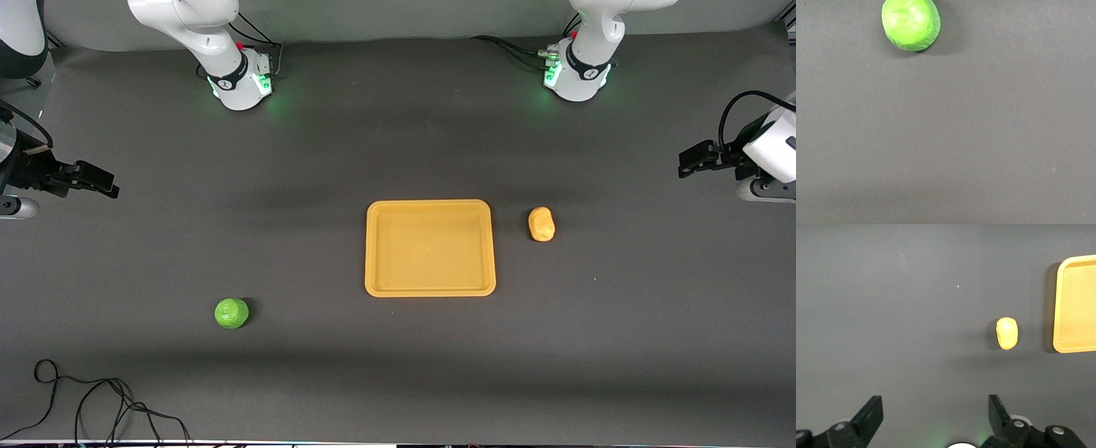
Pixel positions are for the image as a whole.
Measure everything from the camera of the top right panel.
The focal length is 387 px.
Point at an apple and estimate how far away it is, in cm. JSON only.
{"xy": [911, 20], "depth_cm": 46.3}
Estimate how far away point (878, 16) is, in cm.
53.1
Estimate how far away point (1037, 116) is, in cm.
55.8
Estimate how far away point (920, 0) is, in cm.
46.9
